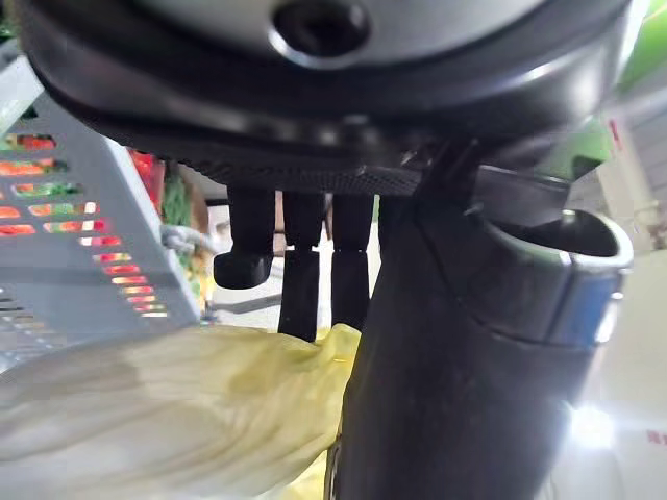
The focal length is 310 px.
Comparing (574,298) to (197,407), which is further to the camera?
(197,407)

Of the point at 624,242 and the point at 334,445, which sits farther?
the point at 334,445

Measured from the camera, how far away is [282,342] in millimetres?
107

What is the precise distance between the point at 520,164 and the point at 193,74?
0.048m

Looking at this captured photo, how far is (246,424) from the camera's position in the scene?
8.5 cm

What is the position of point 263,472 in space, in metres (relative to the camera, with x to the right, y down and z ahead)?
(-0.022, 0.053, 0.081)

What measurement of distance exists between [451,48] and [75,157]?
8.48 inches

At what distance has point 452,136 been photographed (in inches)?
1.86

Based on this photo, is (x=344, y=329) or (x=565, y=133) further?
(x=344, y=329)

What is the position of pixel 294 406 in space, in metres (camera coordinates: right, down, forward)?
(-0.015, 0.041, 0.091)

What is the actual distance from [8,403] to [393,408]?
0.101 m

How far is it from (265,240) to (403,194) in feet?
0.219

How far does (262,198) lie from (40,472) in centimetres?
10.1

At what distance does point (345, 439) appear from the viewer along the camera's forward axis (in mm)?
68

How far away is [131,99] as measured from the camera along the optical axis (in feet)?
0.145

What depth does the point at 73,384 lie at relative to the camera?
8.7 cm

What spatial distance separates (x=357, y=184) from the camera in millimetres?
77

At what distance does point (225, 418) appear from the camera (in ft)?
0.279

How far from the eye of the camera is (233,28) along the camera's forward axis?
1.45 inches

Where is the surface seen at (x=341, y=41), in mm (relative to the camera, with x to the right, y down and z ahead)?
(-1, -28, 38)
